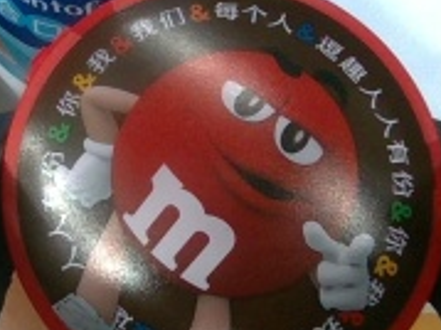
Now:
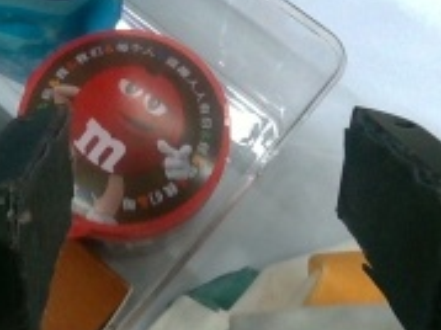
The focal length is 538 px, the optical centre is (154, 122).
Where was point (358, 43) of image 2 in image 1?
hidden
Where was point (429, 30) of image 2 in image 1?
out of view
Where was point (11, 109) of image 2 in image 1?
hidden
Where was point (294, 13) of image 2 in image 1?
hidden
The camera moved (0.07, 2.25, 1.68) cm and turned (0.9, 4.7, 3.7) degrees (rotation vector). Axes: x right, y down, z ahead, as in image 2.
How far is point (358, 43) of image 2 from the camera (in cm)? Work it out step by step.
In image 1: hidden, so can't triangulate
Depth ≈ 26.3 cm
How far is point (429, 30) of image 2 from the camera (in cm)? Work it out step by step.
In image 1: out of view, so can't triangulate
Depth ≈ 26.6 cm
